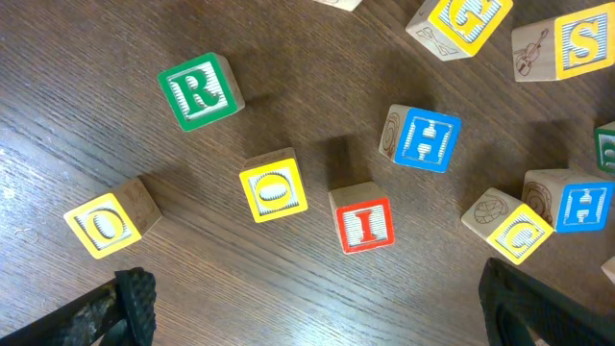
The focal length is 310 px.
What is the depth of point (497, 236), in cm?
18.1
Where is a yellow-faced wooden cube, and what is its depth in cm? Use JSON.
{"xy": [270, 176], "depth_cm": 16.3}
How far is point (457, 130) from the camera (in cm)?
16.3
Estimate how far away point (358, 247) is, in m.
0.178
